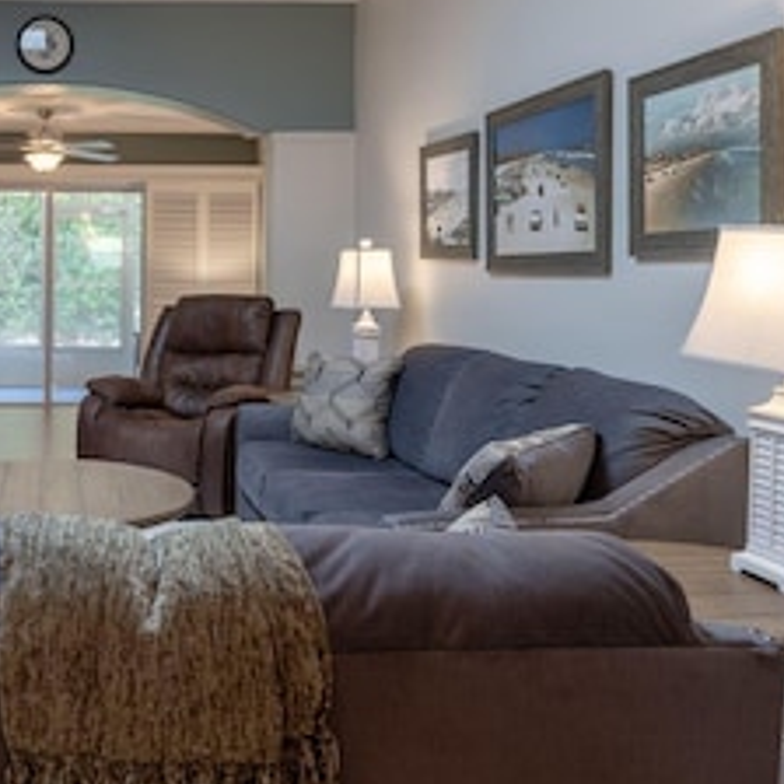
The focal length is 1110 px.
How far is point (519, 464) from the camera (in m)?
2.570
